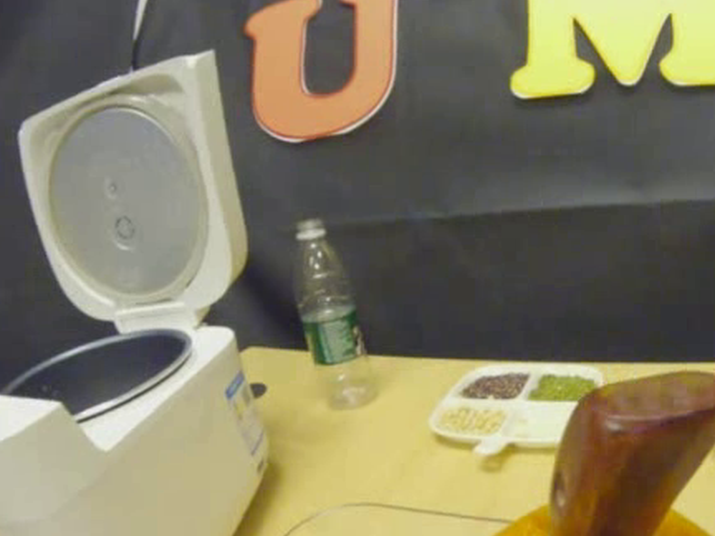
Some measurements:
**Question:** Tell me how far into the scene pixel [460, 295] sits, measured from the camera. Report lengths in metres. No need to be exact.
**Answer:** I'd say 0.76 metres.

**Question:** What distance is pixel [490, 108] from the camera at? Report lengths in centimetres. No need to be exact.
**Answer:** Around 69 centimetres.

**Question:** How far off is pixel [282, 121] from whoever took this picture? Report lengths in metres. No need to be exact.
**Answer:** I'd say 0.84 metres.

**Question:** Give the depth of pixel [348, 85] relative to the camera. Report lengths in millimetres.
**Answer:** The depth is 787 millimetres.

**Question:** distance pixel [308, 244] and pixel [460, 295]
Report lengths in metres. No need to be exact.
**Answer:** The distance is about 0.29 metres.

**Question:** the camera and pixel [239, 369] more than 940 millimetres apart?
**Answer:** no

